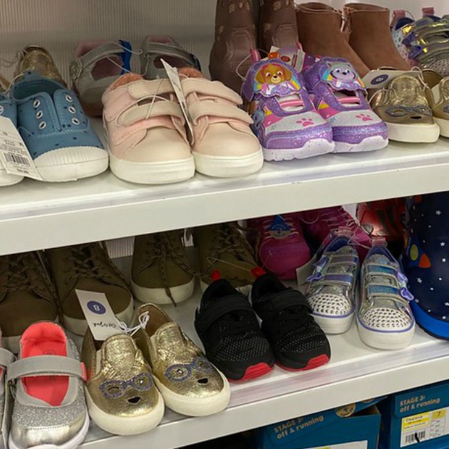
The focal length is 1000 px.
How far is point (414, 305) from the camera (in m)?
1.22
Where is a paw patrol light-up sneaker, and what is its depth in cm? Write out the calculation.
Position in the image: (284, 112)
Edges: (254, 63), (310, 157)
Apparent size = sqrt((310 - 254)^2 + (157 - 63)^2) = 109 px
Physical size: about 11.4 cm
Distance = focal length * physical size / apparent size = 1000 * 11.4 / 109 = 104.6 cm
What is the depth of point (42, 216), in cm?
91.4
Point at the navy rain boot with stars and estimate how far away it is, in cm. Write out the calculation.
Position in the image: (435, 269)
Edges: (423, 195), (447, 338)
Apparent size = sqrt((447 - 423)^2 + (338 - 195)^2) = 145 px
Physical size: about 17.8 cm
Distance = focal length * physical size / apparent size = 1000 * 17.8 / 145 = 122.8 cm
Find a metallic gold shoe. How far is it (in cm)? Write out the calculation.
Position in the image: (179, 365)
Edges: (138, 311), (214, 412)
Apparent size = sqrt((214 - 138)^2 + (412 - 311)^2) = 126 px
Physical size: about 13.3 cm
Distance = focal length * physical size / apparent size = 1000 * 13.3 / 126 = 105.6 cm
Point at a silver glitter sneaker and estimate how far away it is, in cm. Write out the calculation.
Position in the image: (384, 302)
Edges: (378, 240), (389, 348)
Apparent size = sqrt((389 - 378)^2 + (348 - 240)^2) = 109 px
Physical size: about 12.7 cm
Distance = focal length * physical size / apparent size = 1000 * 12.7 / 109 = 116.5 cm
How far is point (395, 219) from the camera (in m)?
1.41
